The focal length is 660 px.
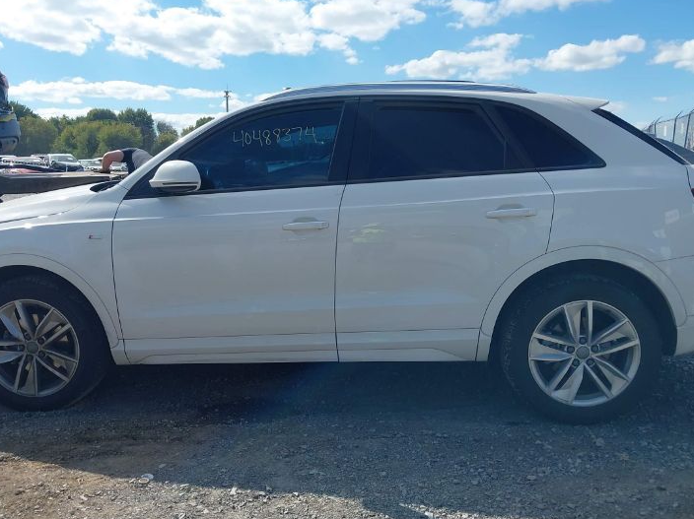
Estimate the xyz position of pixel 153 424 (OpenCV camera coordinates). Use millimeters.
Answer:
(-1150, 982, 3868)

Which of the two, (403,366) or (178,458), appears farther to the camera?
(403,366)

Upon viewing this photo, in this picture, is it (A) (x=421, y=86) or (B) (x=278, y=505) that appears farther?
(A) (x=421, y=86)

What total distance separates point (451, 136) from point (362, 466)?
6.21 ft

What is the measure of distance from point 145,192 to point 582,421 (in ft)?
9.27

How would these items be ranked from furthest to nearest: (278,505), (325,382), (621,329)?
(325,382) → (621,329) → (278,505)

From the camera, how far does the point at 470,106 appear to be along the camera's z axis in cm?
381

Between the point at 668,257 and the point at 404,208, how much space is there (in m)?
1.44

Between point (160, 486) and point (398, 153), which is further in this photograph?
point (398, 153)

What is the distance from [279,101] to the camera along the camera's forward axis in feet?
12.8

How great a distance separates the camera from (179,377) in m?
4.65

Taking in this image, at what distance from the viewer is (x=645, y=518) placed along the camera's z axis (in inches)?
112

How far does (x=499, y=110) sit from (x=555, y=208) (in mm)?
668

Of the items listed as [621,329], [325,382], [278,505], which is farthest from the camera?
[325,382]

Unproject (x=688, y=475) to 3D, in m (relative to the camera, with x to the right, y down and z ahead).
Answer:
(1.63, 1.03, 3.20)

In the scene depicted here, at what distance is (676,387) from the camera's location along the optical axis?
4247 mm

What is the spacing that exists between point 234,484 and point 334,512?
1.81 ft

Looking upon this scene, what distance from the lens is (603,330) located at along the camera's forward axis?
366cm

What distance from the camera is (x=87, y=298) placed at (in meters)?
3.87

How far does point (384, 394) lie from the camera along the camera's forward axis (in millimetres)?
4256

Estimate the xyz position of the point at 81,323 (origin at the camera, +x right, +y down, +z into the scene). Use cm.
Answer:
(-157, 38, 384)

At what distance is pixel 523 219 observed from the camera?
3584mm

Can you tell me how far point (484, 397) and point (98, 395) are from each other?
2.53 m
